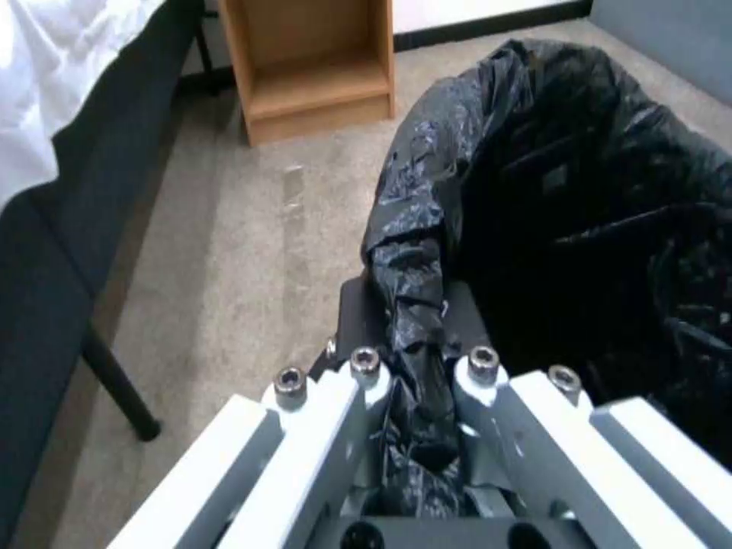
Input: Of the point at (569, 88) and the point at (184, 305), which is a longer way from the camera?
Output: The point at (184, 305) lies farther out.
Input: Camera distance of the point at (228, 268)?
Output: It's roughly 0.716 m from the lens.
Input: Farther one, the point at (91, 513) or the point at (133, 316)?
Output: The point at (133, 316) is further.
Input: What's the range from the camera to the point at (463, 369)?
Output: Close to 0.092 m.
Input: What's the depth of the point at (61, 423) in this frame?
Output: It's 0.542 m away.
